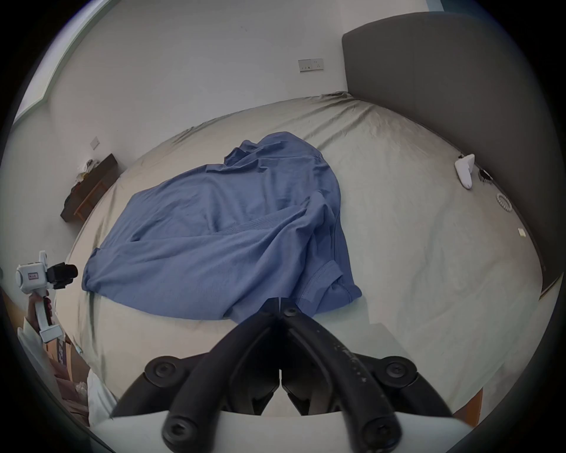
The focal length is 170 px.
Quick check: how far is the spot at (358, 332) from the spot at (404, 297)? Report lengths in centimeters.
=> Close to 6.5 centimeters.
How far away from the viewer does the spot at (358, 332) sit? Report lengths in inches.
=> 5.2 inches from the camera.
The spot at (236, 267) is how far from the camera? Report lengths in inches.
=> Depth: 7.9 inches.
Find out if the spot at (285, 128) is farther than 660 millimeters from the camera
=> No.
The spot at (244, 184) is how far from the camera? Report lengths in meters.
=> I'd say 0.321 meters.
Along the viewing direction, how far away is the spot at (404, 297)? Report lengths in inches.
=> Roughly 5.4 inches from the viewpoint.
